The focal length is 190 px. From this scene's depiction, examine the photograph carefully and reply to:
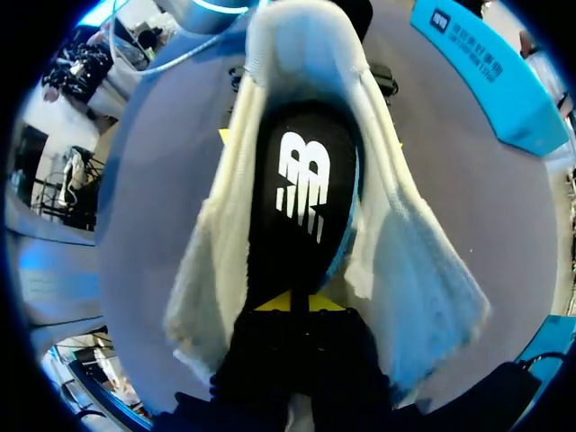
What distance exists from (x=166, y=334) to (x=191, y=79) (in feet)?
1.106

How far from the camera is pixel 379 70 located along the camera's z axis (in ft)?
0.336

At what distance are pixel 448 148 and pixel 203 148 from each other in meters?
0.258

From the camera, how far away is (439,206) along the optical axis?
14.0 cm

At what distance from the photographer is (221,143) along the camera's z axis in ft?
0.532

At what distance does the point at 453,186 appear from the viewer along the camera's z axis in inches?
5.57

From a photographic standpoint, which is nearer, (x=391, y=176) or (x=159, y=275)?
(x=391, y=176)

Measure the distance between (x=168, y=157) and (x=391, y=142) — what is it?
0.701 feet

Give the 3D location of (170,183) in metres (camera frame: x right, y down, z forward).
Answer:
(-0.135, -0.040, 0.161)

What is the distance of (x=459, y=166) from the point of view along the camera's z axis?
0.471 ft

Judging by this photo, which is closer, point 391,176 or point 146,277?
point 391,176

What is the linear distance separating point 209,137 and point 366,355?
21.2 cm

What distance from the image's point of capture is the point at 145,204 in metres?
0.160

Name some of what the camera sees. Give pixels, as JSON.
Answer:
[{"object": "insole", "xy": [301, 198]}]

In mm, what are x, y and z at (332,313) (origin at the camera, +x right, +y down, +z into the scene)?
(16, 46, 86)

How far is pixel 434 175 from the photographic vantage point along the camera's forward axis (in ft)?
0.473

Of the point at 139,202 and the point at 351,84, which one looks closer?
the point at 351,84

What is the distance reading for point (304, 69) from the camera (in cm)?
7.3
